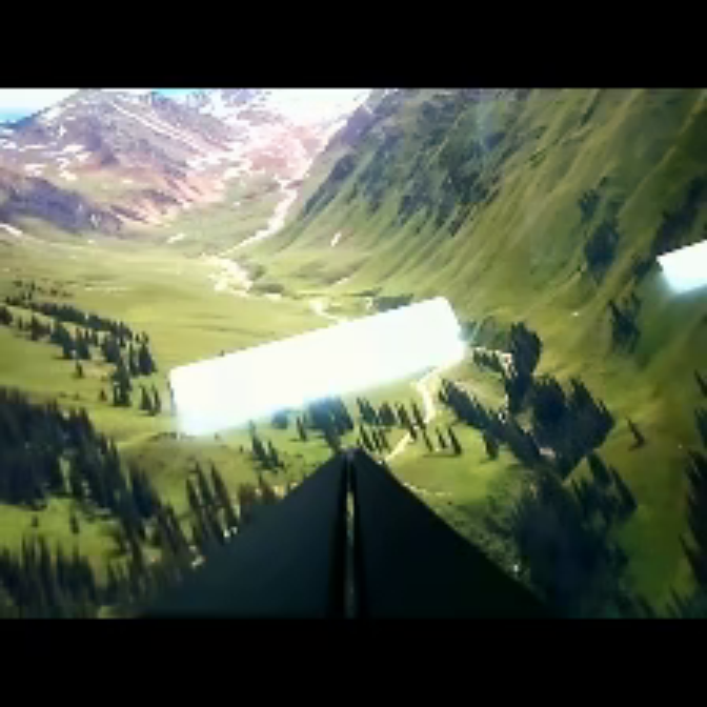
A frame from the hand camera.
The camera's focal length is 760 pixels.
1. Order the spot at pixel (29, 153) and the spot at pixel (112, 550) by distance to the camera: which is closest?
A: the spot at pixel (112, 550)
B: the spot at pixel (29, 153)
A
2. Length of the straight line joining the spot at pixel (112, 550) and the spot at pixel (187, 112)?
A: 599 mm
B: 372 mm
B
3. The spot at pixel (187, 112) or the spot at pixel (39, 421), which one's closer?
A: the spot at pixel (39, 421)
B: the spot at pixel (187, 112)
A
4. What depth would a depth sensor at the camera report for the spot at pixel (130, 471)?
A: 1080 mm
B: 468 mm
C: 308 mm
D: 711 mm
B
5. Need depth of the spot at pixel (77, 569) from the camera.
A: 268 mm
B: 431 mm
B
